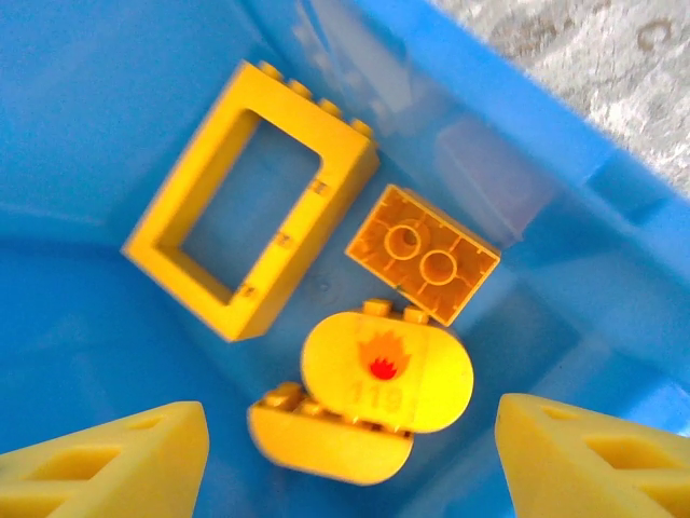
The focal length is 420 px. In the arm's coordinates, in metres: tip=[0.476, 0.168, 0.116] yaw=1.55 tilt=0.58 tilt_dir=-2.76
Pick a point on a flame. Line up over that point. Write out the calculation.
Flame: at (388, 372)
Spot straight below the gripper: (391, 372)
Gap right in the picture ≈ -0.001 m
Gap up in the picture ≈ -0.001 m
Picture right, in the arm's axes = (cos(yaw), sin(yaw)) = (cos(1.55), sin(1.55)) = (0.021, 1.000)
Picture up, in the arm's axes = (-sin(yaw), cos(yaw)) = (-1.000, 0.021)
Move = gap right × picture right + gap up × picture up = -0.001 × (0.021, 1.000) + (-0.001) × (-1.000, 0.021) = (0.001, -0.001) m
New position = tip + move = (0.476, 0.168) + (0.001, -0.001) = (0.477, 0.167) m
Length of the move = √(0.001² + (-0.001)²) = 0.001 m
Lined up before the move (within 0.02 m)? 0.001 < 0.02, so yes
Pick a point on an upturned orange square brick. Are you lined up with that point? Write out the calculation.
Upturned orange square brick: at (423, 254)
Spot straight below the gripper: (391, 372)
Gap right in the picture ≈ 0.012 m
Gap up in the picture ≈ 0.042 m
Picture right, in the arm's axes = (cos(yaw), sin(yaw)) = (cos(1.55), sin(1.55)) = (0.021, 1.000)
Picture up, in the arm's axes = (-sin(yaw), cos(yaw)) = (-1.000, 0.021)
Move = gap right × picture right + gap up × picture up = 0.012 × (0.021, 1.000) + 0.042 × (-1.000, 0.021) = (-0.042, 0.013) m
New position = tip + move = (0.476, 0.168) + (-0.042, 0.013) = (0.434, 0.181) m
Length of the move = √((-0.042)² + 0.013²) = 0.044 m
Lined up (within 0.02 m)? 0.044 ≥ 0.02, so no
